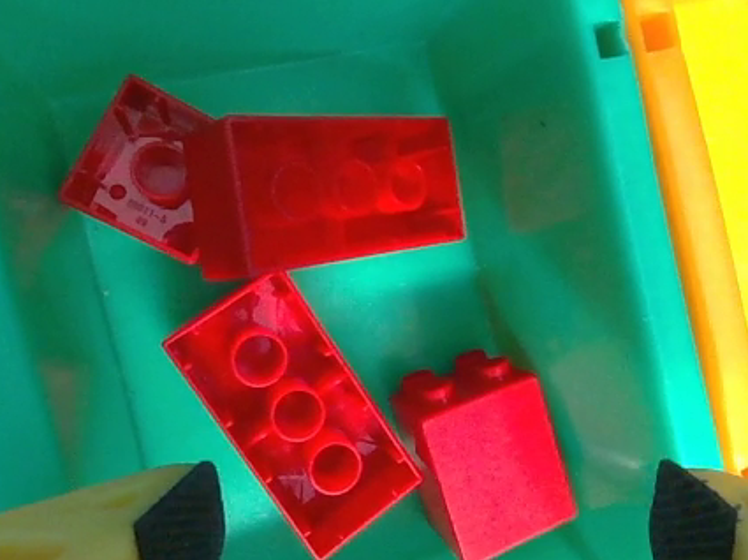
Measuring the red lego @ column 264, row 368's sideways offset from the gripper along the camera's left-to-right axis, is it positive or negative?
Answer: Negative
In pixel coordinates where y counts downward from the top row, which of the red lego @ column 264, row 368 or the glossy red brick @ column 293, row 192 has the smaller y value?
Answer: The glossy red brick
